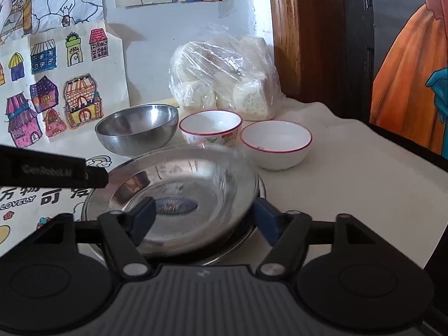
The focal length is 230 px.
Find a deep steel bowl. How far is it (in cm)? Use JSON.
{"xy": [130, 138], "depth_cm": 28.2}
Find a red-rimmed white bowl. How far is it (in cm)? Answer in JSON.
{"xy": [283, 142], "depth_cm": 28.8}
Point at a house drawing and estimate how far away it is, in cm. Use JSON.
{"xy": [44, 94], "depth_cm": 37.8}
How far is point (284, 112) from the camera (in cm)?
42.2
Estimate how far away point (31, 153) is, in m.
0.095
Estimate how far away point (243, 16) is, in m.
0.518
